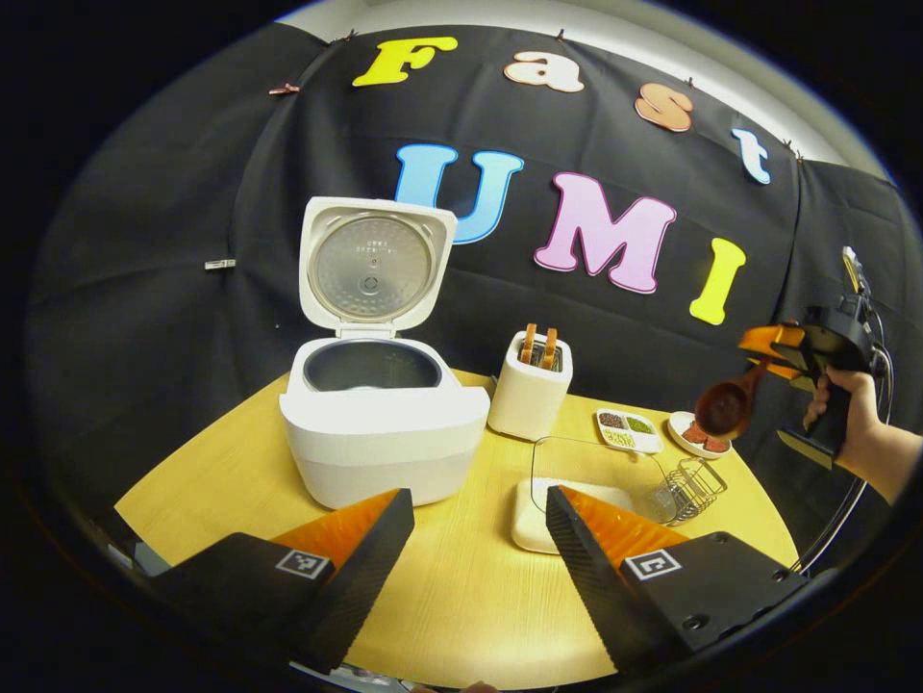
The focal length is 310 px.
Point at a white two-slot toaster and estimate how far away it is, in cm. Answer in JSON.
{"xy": [530, 395], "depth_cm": 51.8}
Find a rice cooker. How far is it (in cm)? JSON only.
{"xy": [384, 433], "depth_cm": 26.2}
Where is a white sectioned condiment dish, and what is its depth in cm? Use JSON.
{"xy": [625, 430], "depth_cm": 61.4}
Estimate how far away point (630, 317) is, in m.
0.760
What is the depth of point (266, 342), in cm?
82.7
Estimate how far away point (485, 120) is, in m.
0.599
